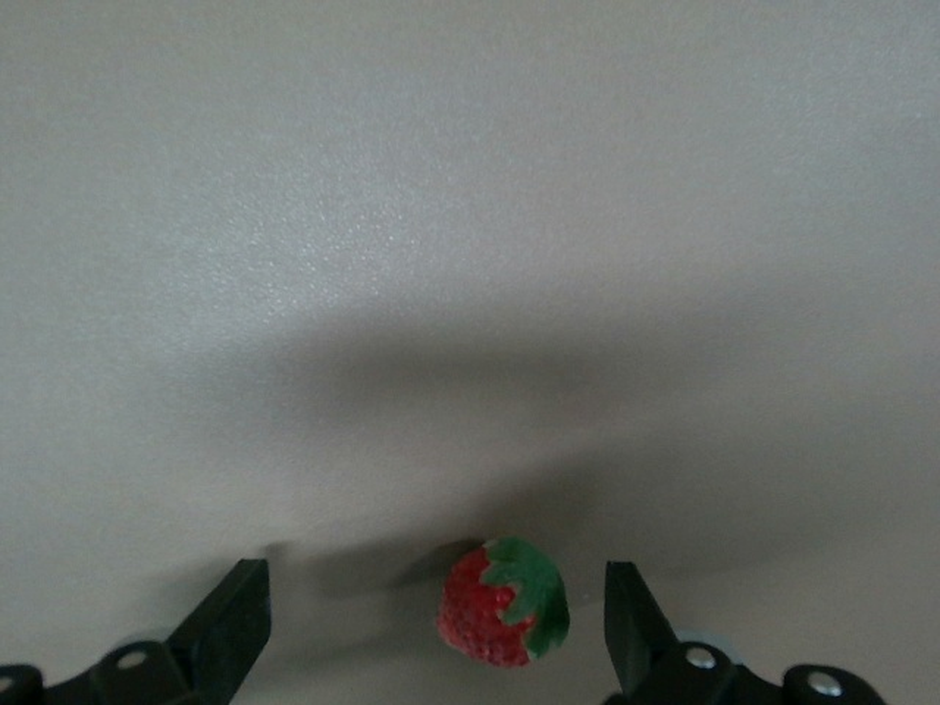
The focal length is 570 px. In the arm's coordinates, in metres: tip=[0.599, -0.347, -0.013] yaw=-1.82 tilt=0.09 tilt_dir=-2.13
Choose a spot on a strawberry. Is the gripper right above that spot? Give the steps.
Strawberry: at (504, 605)
Where the gripper would land: (438, 574)
Error right in the image ≈ 0.015 m
Error up in the image ≈ 0.008 m, after correcting for the viewing angle (in raw pixels, the point is below the landing spot)
Image right, in the arm's axes = (cos(yaw), sin(yaw)) = (cos(-1.82), sin(-1.82)) = (-0.247, -0.969)
Image up, in the arm's axes = (-sin(yaw), cos(yaw)) = (0.969, -0.247)
Move = error right × image right + error up × image up = 0.015 × (-0.247, -0.969) + 0.008 × (0.969, -0.247) = (0.004, -0.017) m
Target = tip + move = (0.599, -0.347) + (0.004, -0.017) = (0.603, -0.364) m
Length of the move = √(0.004² + (-0.017)²) = 0.017 m
Lined up (within 0.02 m)? 0.017 < 0.02, so yes
